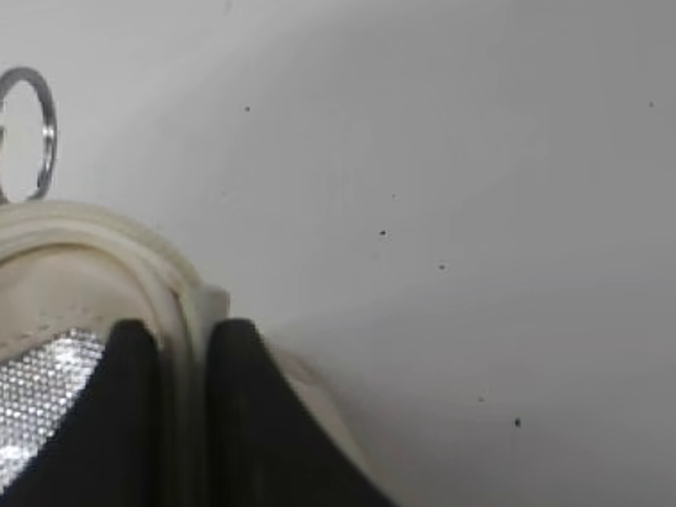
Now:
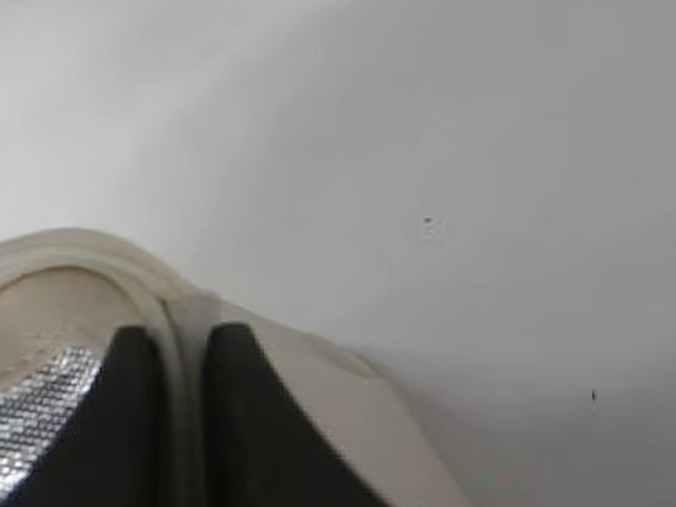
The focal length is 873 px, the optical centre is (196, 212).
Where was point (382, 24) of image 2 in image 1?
[381, 45]
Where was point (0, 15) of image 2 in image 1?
out of view
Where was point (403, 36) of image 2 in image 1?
[401, 61]
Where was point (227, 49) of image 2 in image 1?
[222, 43]
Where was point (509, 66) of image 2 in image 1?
[499, 108]
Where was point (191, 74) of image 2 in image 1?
[182, 62]
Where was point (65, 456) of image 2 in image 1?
on the gripper
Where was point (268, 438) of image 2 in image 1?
on the gripper
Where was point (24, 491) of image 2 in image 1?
on the gripper
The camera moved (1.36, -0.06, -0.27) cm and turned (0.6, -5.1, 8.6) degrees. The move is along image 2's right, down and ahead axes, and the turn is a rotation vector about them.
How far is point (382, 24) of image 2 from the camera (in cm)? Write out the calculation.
Match in image 1: (381, 45)
Lens distortion: small
With the camera's turn undone = (381, 45) rotated by (-0.6, 5.1, -8.6) degrees = (436, 19)
Parallax in x = 436 − 382 = 54 px
Pixels from centre = 436 − 196 = 240 px
Depth = (focal length × move right − pixels from centre × move ahead) ÷ parallax = (873 × 1.36 − 240 × (-0.27)) ÷ 54 = (1187.28 − (-64.8)) ÷ 54 = 1252.08 ÷ 54 = 23.2 cm
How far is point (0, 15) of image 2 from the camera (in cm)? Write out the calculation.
Match in image 1: out of view, so can't triangulate
Depth by eye ≈ 30.1 cm
